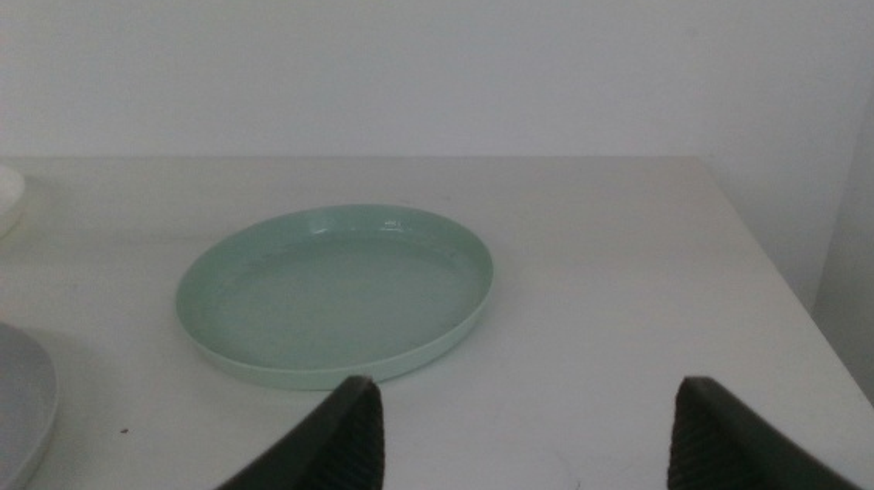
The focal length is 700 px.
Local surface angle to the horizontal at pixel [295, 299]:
1°
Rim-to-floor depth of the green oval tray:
1.7 centimetres
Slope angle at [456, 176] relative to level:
0°
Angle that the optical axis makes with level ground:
30°
